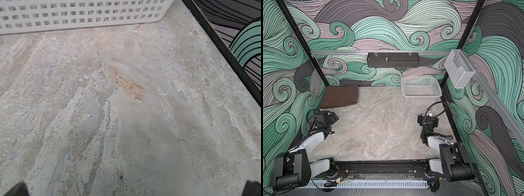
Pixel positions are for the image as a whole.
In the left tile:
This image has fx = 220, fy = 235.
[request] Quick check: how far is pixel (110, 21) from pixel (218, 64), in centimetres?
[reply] Looks like 15.8 cm.
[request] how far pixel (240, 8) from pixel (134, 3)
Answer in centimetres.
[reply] That's roughly 20.4 cm.
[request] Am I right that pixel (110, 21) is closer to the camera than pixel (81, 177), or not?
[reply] No
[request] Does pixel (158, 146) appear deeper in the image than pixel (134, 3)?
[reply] No
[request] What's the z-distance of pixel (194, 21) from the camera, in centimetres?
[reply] It's about 33.6 cm away.
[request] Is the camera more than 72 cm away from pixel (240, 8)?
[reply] No
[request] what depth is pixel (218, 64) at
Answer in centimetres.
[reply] Maybe 29.2 cm.
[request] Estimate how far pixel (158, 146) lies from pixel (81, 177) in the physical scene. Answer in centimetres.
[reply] roughly 7.6 cm
